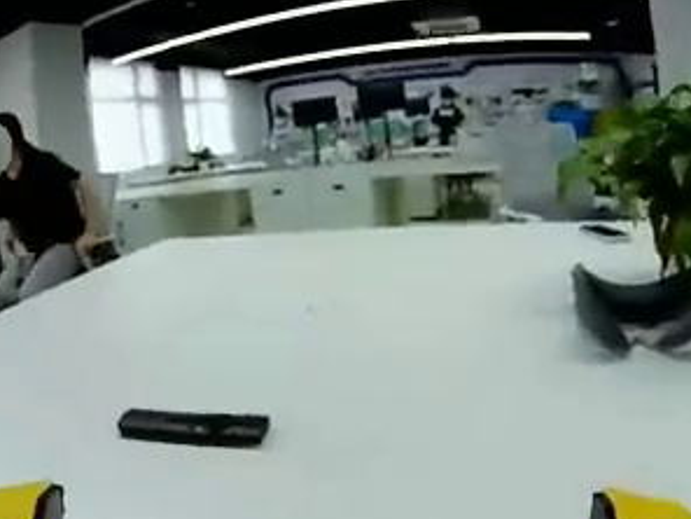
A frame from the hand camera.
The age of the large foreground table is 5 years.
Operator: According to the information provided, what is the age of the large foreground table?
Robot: 5 years
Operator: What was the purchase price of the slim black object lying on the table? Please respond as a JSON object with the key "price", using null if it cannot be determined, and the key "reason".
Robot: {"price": null, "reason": "The purchase price cannot be determined from the photo."}
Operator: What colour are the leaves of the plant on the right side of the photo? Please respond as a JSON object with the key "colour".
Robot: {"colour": "green"}
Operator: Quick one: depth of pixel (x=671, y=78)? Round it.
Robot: Roughly 236 cm
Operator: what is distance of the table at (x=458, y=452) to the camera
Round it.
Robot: Roughly 37 cm
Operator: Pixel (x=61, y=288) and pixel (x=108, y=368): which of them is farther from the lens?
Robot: Pixel (x=61, y=288)
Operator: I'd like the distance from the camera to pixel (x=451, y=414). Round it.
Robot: Roughly 42 cm
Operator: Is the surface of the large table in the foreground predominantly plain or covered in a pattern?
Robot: Predominantly plain
